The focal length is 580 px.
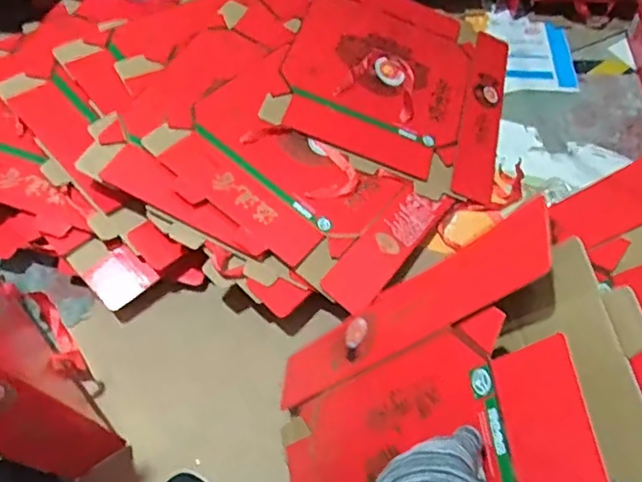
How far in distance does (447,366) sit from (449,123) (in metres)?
0.69

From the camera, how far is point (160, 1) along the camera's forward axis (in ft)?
3.97

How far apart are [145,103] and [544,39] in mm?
868

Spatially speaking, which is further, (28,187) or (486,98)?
(486,98)

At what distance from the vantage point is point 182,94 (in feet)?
3.32

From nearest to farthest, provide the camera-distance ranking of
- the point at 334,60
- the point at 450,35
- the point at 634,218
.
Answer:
1. the point at 634,218
2. the point at 334,60
3. the point at 450,35

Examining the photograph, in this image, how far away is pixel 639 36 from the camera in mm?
1200

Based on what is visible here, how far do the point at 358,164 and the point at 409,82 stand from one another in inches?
9.98

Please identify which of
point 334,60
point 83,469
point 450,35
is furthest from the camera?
point 450,35

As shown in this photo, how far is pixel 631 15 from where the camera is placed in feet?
4.04

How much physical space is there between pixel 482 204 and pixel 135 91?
25.07 inches

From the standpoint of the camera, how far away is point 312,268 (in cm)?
88.5

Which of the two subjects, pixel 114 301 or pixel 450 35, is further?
pixel 450 35

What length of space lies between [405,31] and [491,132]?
27.9cm

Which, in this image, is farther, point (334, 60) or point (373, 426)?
point (334, 60)

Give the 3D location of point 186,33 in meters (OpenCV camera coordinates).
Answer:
(-0.246, -0.382, 1.095)

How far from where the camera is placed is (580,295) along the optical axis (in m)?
0.44

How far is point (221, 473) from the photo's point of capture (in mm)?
790

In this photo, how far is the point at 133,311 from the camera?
93.3 centimetres

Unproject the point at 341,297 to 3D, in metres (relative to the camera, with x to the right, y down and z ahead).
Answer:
(0.031, 0.086, 0.874)

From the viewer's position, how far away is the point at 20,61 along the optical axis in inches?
41.48

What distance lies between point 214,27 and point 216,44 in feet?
0.18

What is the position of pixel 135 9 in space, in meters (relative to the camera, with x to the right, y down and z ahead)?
(-0.365, -0.458, 1.185)
